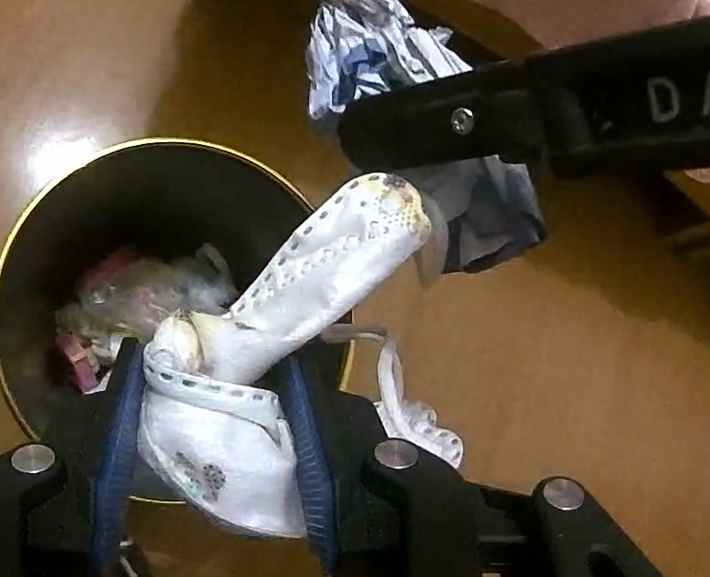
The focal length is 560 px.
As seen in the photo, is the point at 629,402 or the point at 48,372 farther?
the point at 629,402

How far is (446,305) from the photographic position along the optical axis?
0.696 metres

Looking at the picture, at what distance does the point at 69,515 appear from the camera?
66mm

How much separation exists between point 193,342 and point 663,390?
38.86 inches

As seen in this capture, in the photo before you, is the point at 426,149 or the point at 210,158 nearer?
the point at 426,149

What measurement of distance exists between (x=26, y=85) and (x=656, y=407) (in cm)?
106.2

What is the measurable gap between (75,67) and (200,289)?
307 mm

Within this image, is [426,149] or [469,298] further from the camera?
[469,298]

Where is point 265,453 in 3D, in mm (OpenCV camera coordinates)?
(-15, 31, 101)

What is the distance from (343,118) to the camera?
0.128 meters

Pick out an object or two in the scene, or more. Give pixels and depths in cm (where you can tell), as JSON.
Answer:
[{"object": "wrapper", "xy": [364, 37], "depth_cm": 14.3}, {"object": "round black trash bin", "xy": [23, 260]}, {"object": "crumpled white face mask", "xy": [277, 315], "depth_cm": 10.8}]

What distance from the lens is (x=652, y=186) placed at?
0.931 meters

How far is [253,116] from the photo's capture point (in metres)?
0.623

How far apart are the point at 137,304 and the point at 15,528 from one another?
44.3 cm

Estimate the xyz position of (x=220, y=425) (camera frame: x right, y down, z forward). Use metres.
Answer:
(-0.024, 0.026, 0.101)

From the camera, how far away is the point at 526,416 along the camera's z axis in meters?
0.735

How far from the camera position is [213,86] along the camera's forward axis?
608 mm

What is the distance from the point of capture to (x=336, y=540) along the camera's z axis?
0.072m
